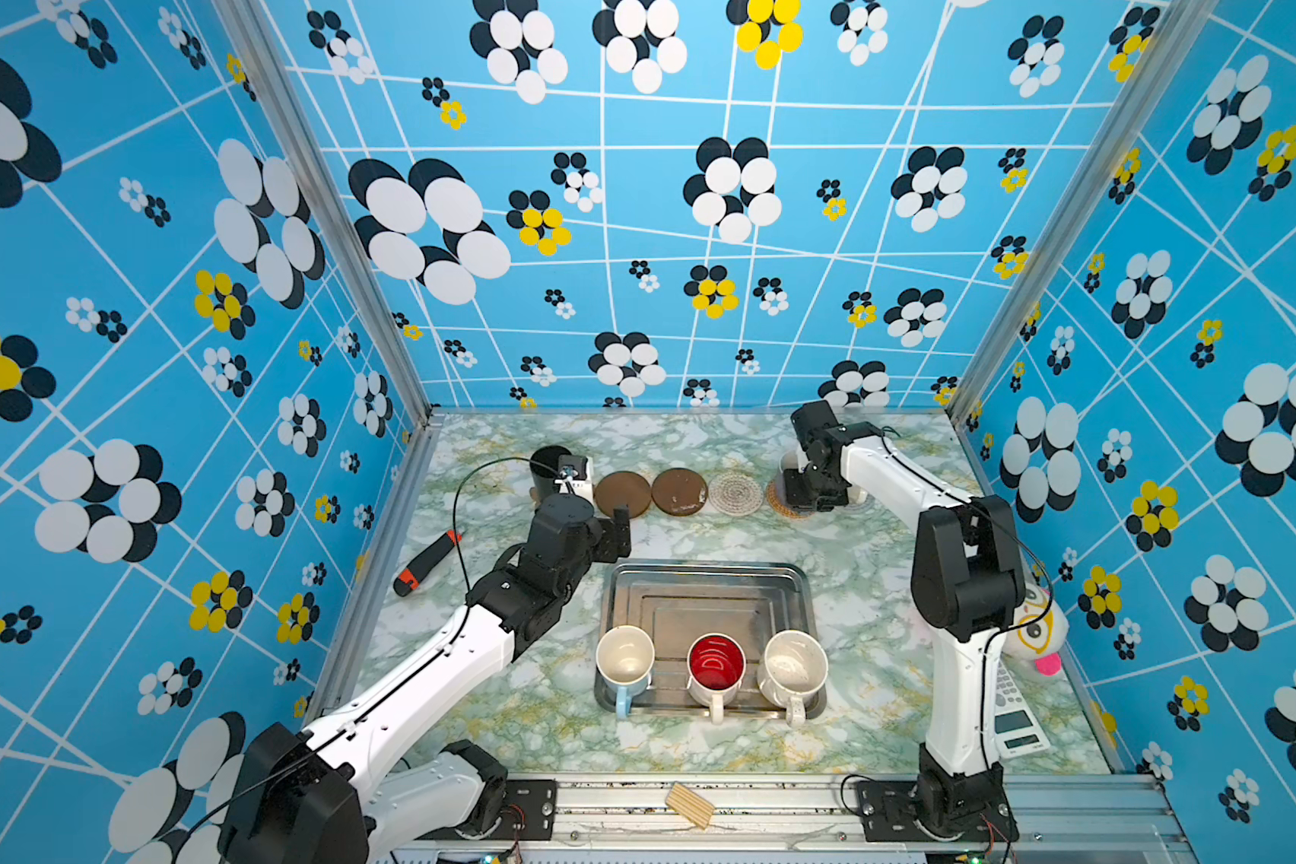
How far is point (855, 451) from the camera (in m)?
0.718
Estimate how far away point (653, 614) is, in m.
0.935
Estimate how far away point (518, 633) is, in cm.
55.5
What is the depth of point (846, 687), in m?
0.858
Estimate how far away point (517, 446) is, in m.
1.172
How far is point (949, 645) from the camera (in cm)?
59.1
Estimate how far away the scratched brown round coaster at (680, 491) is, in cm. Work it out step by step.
Edge pixels: (652, 491), (707, 491)
True span ~ 10.7 cm
Span in pixels = 707 - 652 = 55 px
Focal length ~ 560 px
Depth = focal length * true span / span in pixels = 560 * 10.7 / 55 = 108.9 cm
